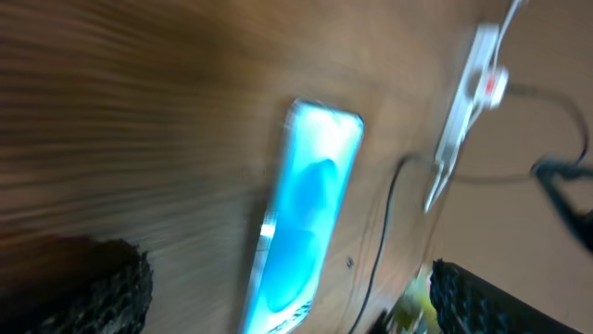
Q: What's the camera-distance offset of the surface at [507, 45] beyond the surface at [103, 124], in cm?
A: around 64.2 cm
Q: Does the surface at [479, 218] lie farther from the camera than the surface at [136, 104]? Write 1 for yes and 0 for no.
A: 1
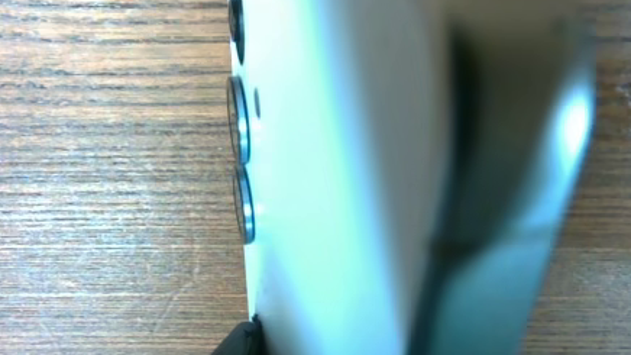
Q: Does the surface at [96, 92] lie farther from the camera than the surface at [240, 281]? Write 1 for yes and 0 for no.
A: 0
